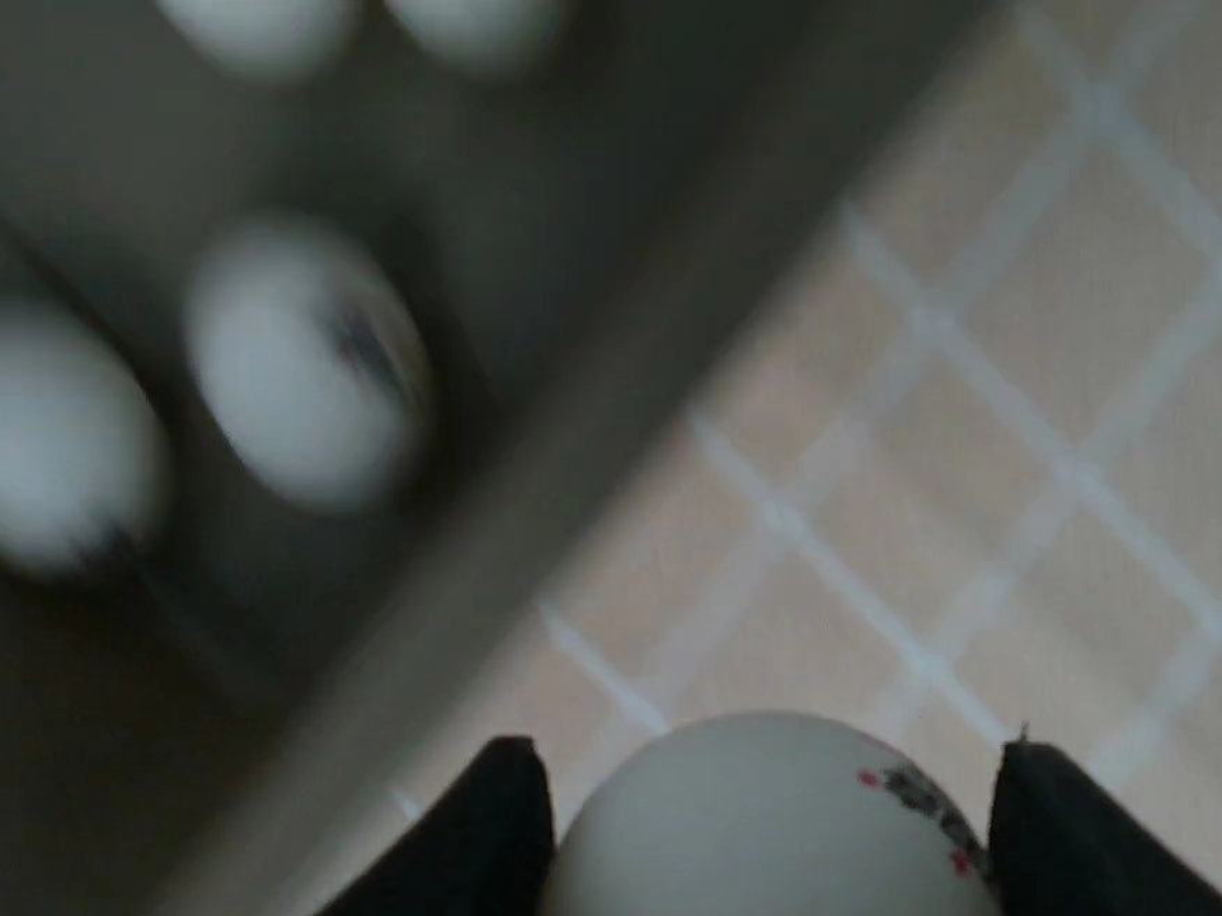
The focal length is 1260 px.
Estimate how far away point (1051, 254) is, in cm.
24.4
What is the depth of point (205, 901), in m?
0.17
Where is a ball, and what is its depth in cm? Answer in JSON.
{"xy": [773, 881], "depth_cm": 8.6}
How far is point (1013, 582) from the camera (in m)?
0.25
